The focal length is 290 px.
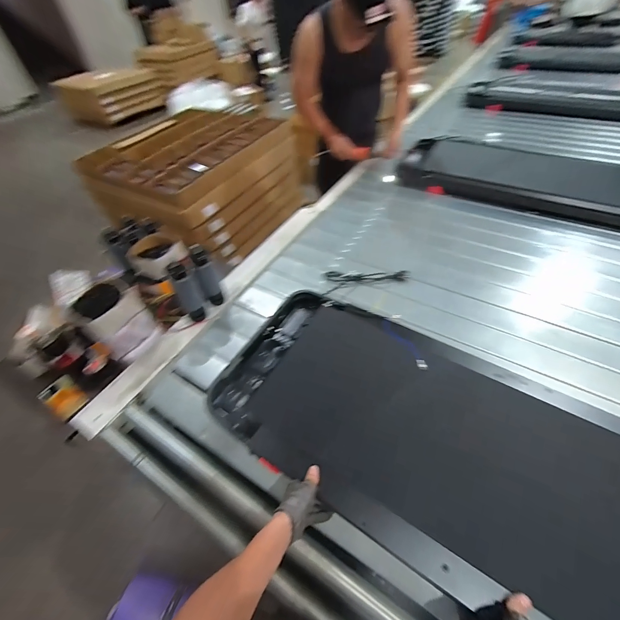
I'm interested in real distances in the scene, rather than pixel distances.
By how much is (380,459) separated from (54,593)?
1.397 metres

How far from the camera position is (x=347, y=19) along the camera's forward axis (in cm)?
121.8

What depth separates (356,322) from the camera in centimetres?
82.2

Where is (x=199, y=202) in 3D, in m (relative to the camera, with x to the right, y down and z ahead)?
(-0.616, -0.599, 1.630)

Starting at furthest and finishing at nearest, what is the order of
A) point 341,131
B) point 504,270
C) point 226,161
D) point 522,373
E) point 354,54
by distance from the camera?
point 226,161 > point 341,131 > point 354,54 > point 504,270 > point 522,373

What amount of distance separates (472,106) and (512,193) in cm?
121.5

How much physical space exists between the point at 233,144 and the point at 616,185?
191.5cm

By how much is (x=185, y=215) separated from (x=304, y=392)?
4.125 ft

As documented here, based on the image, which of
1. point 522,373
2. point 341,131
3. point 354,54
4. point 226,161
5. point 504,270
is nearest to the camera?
point 522,373

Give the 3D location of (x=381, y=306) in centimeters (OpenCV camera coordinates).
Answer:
(24.6, -1.3, 100.7)

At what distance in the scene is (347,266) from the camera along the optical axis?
1.096 meters

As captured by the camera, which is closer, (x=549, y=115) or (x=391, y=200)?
(x=391, y=200)

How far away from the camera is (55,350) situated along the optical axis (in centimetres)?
82.7

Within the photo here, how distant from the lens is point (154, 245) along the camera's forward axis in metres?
1.136

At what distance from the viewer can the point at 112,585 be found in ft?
3.984

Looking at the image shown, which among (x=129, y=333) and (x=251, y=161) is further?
(x=251, y=161)

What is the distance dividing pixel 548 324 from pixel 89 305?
4.301 ft

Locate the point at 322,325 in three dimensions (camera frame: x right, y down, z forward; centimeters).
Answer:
(3.4, 4.3, 80.8)

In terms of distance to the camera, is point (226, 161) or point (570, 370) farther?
point (226, 161)

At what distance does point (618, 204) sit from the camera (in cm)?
113.8

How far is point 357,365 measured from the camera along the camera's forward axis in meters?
0.730

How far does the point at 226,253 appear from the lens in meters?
1.909

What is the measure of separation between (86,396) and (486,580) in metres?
1.050
